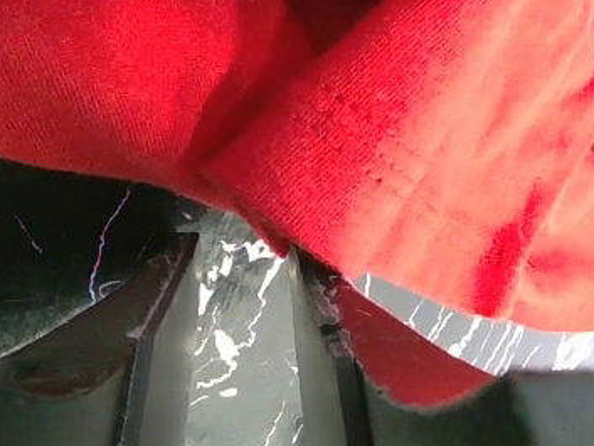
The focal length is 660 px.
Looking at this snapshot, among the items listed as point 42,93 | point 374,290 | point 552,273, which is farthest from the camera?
point 552,273

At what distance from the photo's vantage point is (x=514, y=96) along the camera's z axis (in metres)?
0.171

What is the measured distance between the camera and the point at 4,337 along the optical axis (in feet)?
0.411

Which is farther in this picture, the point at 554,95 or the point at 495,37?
the point at 554,95

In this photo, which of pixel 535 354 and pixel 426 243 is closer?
pixel 426 243

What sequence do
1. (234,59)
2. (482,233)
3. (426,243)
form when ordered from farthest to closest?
(482,233), (426,243), (234,59)

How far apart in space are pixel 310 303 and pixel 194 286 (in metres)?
0.039

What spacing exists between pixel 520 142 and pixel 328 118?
0.314 ft

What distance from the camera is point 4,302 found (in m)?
0.122

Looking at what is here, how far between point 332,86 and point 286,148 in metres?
0.013

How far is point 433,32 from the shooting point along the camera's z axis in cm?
11.3

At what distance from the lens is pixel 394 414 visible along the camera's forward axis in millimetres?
48

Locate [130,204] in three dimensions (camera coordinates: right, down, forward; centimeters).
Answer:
(-3.5, -0.4, 13.6)

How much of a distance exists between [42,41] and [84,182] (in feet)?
0.124

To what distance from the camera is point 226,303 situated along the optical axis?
0.171 metres

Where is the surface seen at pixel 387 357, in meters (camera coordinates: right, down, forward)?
(0.011, 0.017, 0.086)

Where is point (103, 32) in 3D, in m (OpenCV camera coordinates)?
(-0.030, -0.030, 0.099)

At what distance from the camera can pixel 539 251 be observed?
0.847 ft

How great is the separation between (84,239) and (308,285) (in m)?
0.048

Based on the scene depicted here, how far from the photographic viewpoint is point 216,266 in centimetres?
16.2

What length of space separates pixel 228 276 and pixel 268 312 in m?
0.023

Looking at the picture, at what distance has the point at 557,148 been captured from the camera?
209mm

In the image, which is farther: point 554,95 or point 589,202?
point 589,202
